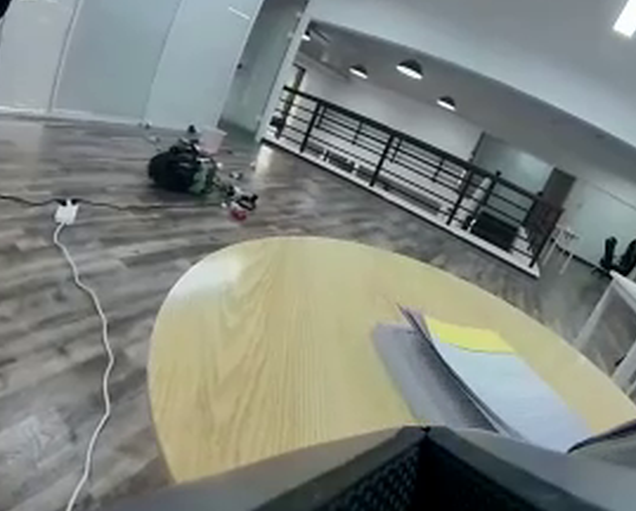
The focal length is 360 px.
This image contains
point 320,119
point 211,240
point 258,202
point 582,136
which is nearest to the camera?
point 211,240

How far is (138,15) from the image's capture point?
11.038ft

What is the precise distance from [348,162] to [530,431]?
5549 mm

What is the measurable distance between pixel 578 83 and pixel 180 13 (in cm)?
482.8

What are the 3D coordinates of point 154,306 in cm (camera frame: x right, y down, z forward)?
(-65.0, 19.5, 143.2)

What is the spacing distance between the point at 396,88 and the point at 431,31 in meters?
1.210

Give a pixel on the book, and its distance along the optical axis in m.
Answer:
(481, 374), 0.314 m

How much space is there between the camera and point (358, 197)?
4557 mm

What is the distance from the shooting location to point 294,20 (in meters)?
5.050

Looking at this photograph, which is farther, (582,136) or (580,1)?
(582,136)

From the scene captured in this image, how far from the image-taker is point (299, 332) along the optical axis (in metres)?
0.319

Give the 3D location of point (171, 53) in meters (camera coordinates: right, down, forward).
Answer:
(-1.791, -2.293, 3.936)

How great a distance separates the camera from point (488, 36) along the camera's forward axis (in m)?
3.911

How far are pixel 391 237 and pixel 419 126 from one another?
9.371 ft

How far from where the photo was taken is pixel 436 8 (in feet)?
13.664

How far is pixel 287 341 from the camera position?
30.1cm

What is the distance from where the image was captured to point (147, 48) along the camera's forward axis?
3.688m

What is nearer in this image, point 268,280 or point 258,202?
point 268,280
